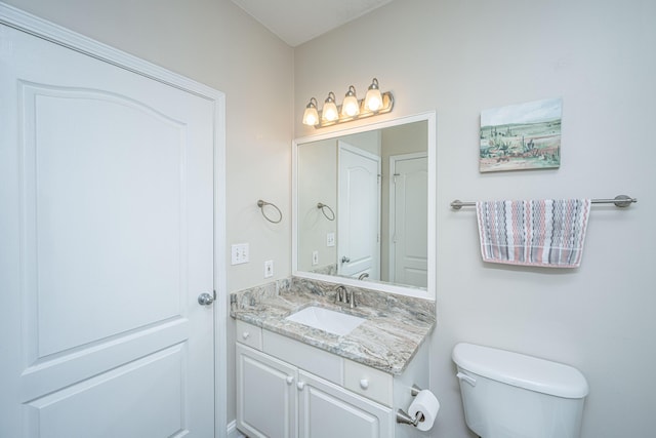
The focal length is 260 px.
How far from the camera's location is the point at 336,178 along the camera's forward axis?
188 centimetres

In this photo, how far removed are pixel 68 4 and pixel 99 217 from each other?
820 millimetres

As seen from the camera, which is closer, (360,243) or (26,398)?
(26,398)

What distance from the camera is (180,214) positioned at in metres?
1.35

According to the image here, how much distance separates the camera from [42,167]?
0.96 meters

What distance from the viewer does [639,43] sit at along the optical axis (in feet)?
3.36

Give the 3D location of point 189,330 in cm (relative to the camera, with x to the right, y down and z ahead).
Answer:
(-73, 59, 139)

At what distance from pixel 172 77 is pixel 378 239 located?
144 centimetres

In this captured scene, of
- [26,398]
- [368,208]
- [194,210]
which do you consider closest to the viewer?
[26,398]

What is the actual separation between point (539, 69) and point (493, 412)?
152cm

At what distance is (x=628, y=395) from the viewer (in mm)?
1050

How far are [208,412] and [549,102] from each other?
7.59ft

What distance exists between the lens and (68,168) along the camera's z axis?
101 centimetres

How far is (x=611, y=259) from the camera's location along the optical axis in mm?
1068

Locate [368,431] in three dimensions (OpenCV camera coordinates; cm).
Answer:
(17, 87, 108)

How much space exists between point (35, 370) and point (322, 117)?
5.96ft

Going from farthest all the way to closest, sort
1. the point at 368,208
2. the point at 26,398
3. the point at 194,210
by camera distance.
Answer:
the point at 368,208 > the point at 194,210 > the point at 26,398

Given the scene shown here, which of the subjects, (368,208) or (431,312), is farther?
(368,208)

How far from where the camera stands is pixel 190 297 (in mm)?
1393

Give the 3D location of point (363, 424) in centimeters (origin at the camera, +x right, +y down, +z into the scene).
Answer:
(15, 86, 110)

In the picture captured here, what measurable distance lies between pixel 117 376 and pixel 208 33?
1765mm

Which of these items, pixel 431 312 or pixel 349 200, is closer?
pixel 431 312

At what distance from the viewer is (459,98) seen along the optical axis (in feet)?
4.48
